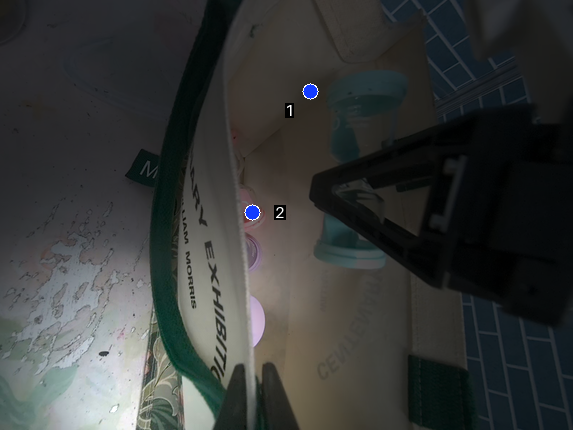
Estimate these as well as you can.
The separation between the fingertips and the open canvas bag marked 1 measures 7 inches.
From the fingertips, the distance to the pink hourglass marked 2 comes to 7 inches.
